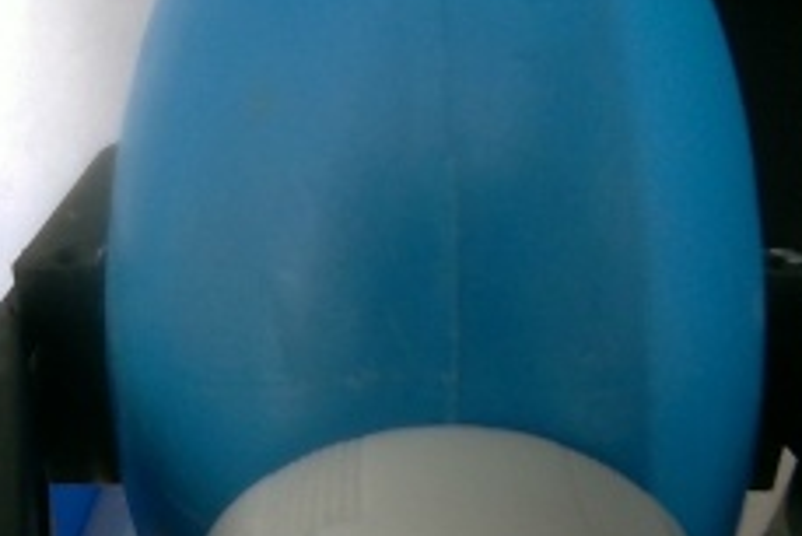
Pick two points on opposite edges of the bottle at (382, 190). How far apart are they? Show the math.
True size ≈ 6.0 cm
Edges: (113, 190), (754, 190)
Apparent size = 754 - 113 = 641 px
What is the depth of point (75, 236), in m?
0.083
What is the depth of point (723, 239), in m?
0.066
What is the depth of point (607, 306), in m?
0.062
